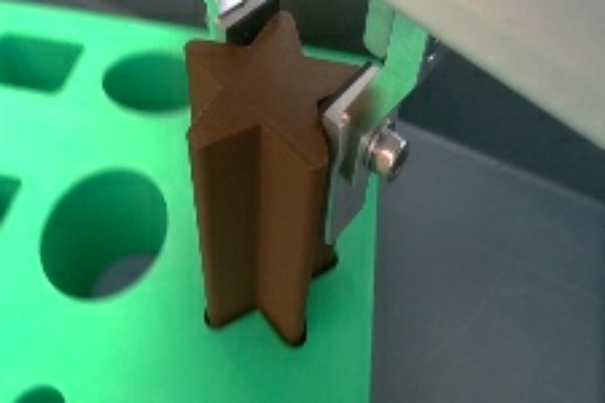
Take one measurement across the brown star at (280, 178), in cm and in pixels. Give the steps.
Real span: about 3.7 cm
Opposite edges: (195, 181), (327, 177)
Span in pixels = sqrt((327 - 195)^2 + (181 - 177)^2) = 132 px
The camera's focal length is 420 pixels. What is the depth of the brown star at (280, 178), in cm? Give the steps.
Distance from the camera = focal length * real span / span in pixels = 420 * 3.7 / 132 = 11.8 cm
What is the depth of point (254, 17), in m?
0.137
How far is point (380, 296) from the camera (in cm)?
21.9
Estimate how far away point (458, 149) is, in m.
0.269
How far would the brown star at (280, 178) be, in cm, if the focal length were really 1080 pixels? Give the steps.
Distance from the camera = focal length * real span / span in pixels = 1080 * 3.7 / 132 = 30.3 cm
